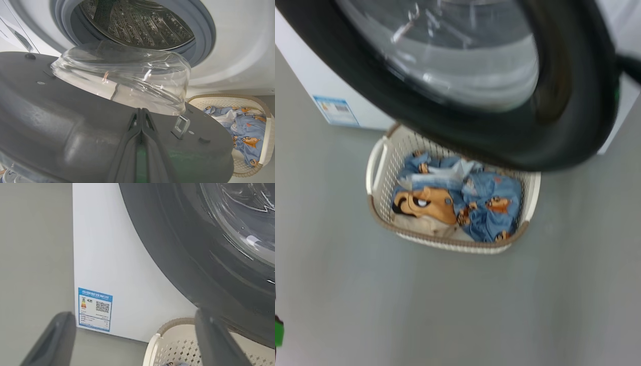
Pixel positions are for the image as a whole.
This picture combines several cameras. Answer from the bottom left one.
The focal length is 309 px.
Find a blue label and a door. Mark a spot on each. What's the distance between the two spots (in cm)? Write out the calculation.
Blue label: pixel (94, 309), depth ≈ 59.0 cm
Door: pixel (168, 233), depth ≈ 42.8 cm
Gap in the image plane ≈ 18.2 cm
Depth gap = 59.0 - 42.8 = 16.2 cm
Total distance = √(gap in the image plane² + depth gap²) = √(18.2² + 16.2²) = 24.4 cm
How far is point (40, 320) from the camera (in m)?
0.661
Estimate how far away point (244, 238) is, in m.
0.444
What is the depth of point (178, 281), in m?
0.463
